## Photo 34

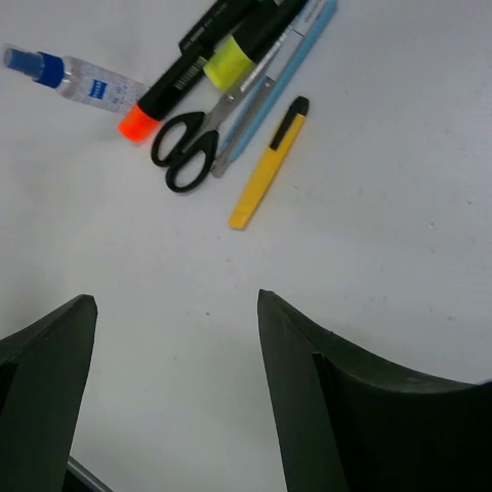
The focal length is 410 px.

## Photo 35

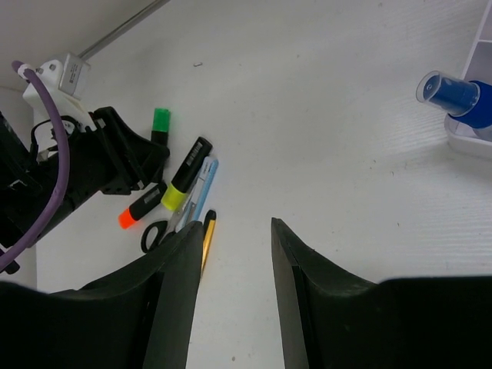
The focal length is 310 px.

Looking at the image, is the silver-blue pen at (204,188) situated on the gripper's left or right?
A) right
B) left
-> B
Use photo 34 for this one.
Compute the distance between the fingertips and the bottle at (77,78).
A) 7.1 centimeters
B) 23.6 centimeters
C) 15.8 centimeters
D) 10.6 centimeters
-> B
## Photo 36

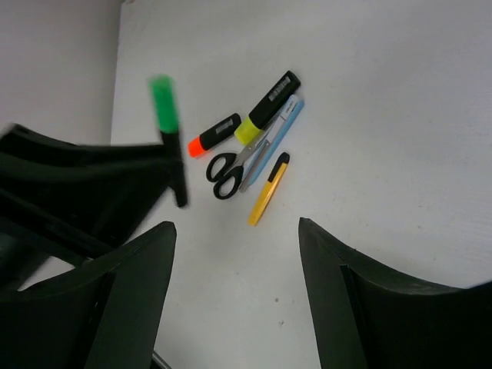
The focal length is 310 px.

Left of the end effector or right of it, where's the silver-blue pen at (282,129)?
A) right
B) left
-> A
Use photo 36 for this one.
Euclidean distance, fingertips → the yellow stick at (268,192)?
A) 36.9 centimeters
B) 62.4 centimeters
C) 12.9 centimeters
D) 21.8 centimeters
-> D
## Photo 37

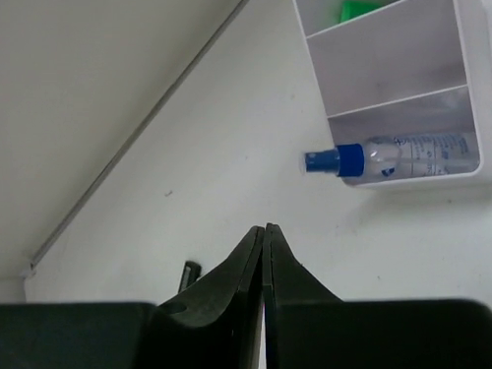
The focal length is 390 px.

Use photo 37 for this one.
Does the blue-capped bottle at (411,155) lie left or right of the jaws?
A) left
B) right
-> B
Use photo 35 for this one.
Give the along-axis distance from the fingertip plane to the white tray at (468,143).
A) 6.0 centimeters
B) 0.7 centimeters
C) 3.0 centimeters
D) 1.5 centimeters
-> A
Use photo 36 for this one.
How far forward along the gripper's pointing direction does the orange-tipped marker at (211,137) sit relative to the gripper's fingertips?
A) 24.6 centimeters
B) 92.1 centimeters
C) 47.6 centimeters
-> A
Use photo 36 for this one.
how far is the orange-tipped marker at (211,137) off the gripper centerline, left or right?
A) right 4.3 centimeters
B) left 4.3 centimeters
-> B
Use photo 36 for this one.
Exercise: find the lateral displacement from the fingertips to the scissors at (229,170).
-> left 1.8 centimeters
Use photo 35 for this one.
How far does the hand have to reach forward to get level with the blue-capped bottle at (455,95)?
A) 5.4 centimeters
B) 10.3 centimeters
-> A
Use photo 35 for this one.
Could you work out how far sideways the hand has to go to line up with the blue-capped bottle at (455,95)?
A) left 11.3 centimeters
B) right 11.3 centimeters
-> B
